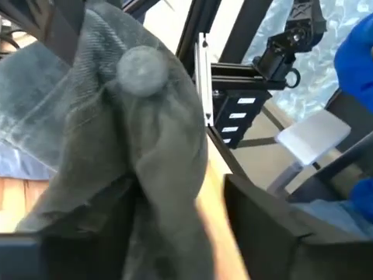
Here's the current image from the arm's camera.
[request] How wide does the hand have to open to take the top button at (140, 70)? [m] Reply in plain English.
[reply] The breadth of the top button at (140, 70) is about 0.019 metres.
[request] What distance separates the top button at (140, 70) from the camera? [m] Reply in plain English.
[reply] The camera sees the top button at (140, 70) at a depth of 0.089 metres.
